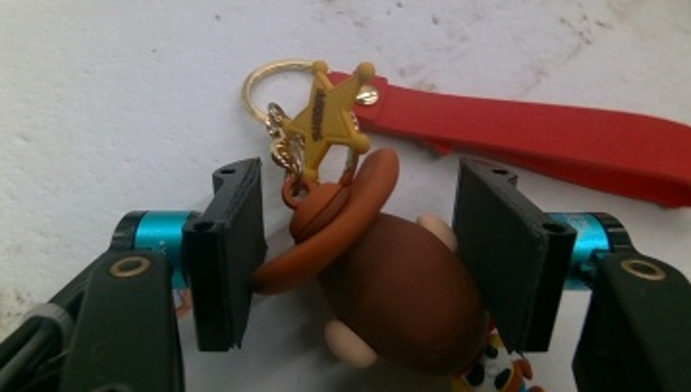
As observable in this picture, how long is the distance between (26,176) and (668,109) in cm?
19.5

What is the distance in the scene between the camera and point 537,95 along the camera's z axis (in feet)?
0.449

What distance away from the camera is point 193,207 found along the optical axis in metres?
0.111

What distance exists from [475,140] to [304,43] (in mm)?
64

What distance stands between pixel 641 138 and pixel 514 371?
0.078 m

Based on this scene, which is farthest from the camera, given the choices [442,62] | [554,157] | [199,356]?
[442,62]

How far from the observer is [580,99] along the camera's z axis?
0.138m

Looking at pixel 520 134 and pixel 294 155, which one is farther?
pixel 520 134

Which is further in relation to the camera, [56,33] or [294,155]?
[56,33]

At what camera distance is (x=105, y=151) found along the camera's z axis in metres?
0.115

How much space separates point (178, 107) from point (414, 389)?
0.101 m

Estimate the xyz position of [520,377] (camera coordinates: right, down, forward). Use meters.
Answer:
(0.033, 0.035, 0.083)

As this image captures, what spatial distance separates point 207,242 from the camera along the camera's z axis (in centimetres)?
6.6

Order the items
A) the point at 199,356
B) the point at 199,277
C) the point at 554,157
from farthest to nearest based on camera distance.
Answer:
the point at 554,157 > the point at 199,356 > the point at 199,277

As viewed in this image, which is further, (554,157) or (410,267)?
(554,157)

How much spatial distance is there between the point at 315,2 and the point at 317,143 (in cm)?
7.8

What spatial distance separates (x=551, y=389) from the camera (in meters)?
0.100

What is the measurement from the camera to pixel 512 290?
0.074 meters

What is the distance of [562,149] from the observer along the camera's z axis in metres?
0.117

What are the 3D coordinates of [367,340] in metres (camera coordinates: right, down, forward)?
(0.004, 0.028, 0.082)

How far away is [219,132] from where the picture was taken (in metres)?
0.121

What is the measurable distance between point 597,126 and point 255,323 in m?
0.107

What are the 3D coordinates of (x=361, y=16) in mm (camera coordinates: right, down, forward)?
(6, -63, 146)
